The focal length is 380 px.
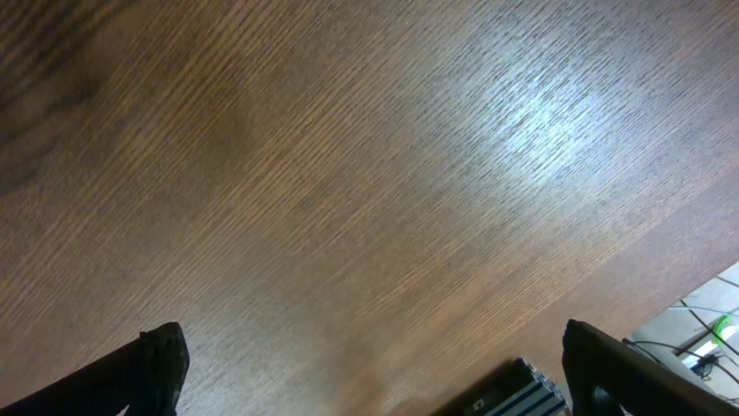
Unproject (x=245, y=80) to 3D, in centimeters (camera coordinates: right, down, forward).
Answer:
(-5.2, -5.5, 16.2)

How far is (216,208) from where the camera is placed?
18.9cm

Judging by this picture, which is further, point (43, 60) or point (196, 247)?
point (196, 247)

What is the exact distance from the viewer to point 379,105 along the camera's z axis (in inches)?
6.97

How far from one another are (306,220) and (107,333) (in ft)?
0.446

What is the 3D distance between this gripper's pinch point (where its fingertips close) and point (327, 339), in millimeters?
162

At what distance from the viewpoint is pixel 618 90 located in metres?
0.194

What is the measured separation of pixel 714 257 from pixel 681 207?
0.225 ft

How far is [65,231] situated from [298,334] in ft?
0.453

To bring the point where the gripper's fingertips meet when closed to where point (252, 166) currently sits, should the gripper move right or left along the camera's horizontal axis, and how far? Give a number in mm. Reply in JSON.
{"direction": "left", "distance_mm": 55}

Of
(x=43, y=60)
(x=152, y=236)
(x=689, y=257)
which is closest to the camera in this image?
(x=43, y=60)

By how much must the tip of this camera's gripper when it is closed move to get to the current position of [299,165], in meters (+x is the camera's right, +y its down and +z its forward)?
(-0.033, -0.055, 0.090)

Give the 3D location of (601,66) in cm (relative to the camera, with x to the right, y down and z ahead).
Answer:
(11.7, -7.0, 18.6)

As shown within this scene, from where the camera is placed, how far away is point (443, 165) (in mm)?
198

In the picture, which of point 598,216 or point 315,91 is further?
point 598,216

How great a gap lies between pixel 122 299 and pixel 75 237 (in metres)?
0.043

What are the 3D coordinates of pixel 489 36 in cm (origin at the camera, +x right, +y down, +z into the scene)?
(5.6, -7.8, 17.0)

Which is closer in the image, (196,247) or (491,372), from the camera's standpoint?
(196,247)

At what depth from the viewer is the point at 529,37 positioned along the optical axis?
0.173 metres

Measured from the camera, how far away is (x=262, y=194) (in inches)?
7.45

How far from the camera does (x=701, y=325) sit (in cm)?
102.2

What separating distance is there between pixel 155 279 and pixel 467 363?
22.3cm

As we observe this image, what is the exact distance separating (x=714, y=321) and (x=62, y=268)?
4.639 feet

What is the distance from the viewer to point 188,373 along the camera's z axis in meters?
0.241

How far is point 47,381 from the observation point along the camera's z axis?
0.225 meters

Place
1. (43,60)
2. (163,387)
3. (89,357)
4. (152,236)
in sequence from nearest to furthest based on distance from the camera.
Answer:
(163,387) < (43,60) < (152,236) < (89,357)

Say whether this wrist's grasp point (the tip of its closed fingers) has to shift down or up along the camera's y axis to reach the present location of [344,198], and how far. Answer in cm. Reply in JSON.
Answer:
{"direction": "up", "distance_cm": 3.9}
